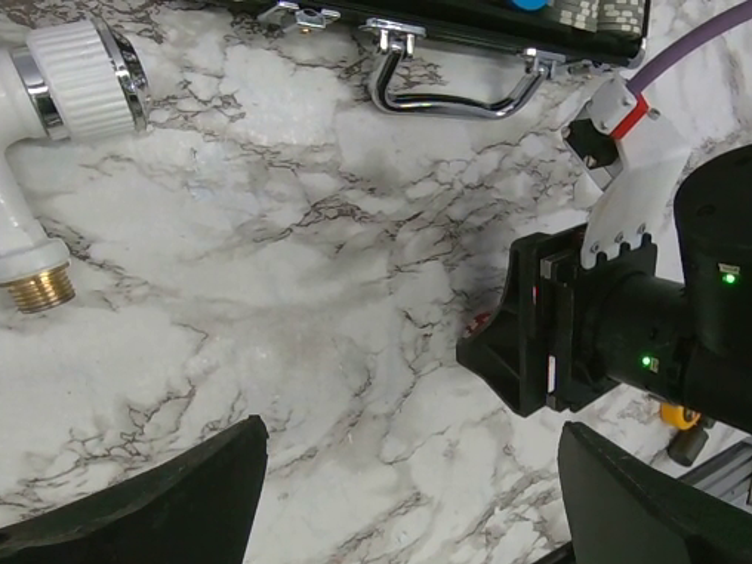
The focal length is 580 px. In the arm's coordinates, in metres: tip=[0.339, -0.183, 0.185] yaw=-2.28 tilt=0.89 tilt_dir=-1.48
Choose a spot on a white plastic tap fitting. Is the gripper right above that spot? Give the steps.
White plastic tap fitting: at (74, 82)
Going straight down, the gripper lands at: (189, 328)
Offset right in the image ≈ -0.040 m
Offset up in the image ≈ 0.096 m
Image right, in the arm's axes = (cos(yaw), sin(yaw)) = (cos(-2.28), sin(-2.28)) = (-0.651, -0.759)
Image up, in the arm's axes = (-sin(yaw), cos(yaw)) = (0.759, -0.651)
Move = offset right * image right + offset up * image up = -0.040 * (-0.651, -0.759) + 0.096 * (0.759, -0.651) = (0.099, -0.032) m
Goal = tip + move = (0.339, -0.183) + (0.099, -0.032) = (0.438, -0.215) m
Distance to move = sqrt(0.099^2 + (-0.032)^2) = 0.104 m
Lined up (within 0.02 m)? 0.104 >= 0.02, so no
